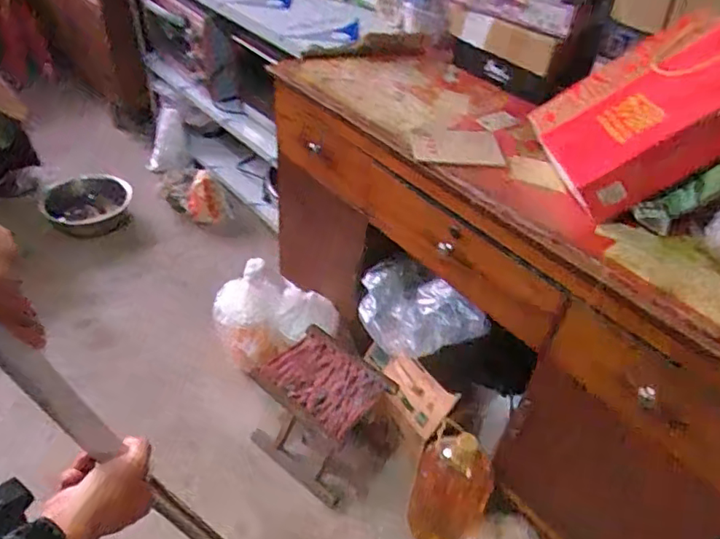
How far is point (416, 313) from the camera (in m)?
1.223
